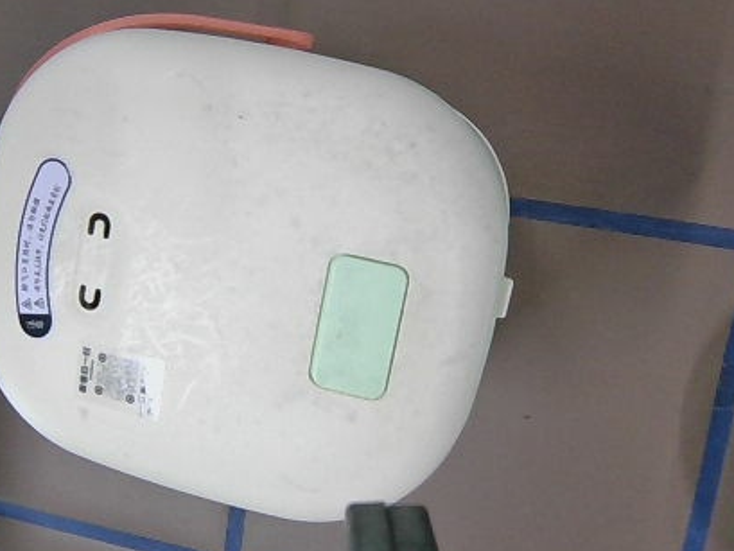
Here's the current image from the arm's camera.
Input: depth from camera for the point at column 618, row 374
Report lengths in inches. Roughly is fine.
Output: It's 17 inches away.
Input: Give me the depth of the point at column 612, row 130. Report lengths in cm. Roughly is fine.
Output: The camera is 41 centimetres from the point at column 612, row 130.
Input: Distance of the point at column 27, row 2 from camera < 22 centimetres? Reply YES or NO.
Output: NO
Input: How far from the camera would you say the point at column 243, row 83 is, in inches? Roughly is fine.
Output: Approximately 10 inches.
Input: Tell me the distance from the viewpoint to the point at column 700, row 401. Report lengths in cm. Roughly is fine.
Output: 42 centimetres.
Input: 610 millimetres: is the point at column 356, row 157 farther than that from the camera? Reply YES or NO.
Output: NO
